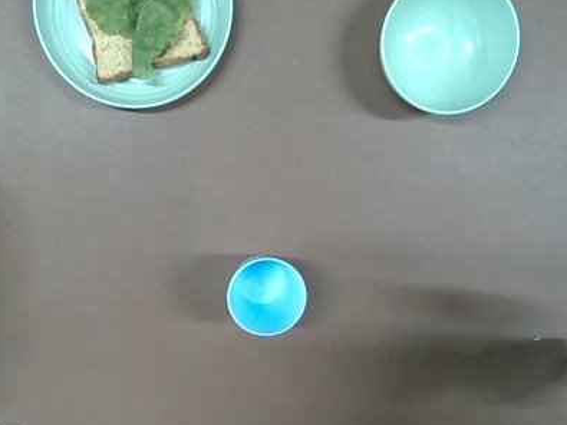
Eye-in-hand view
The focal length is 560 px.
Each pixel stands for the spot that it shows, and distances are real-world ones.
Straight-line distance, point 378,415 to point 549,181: 325 mm.
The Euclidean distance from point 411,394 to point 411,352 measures 51 mm.
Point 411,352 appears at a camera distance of 646 mm.
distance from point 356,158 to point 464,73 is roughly 137 mm
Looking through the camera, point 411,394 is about 651 mm away.
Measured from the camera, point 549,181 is 646 mm away.
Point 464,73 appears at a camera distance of 605 mm.
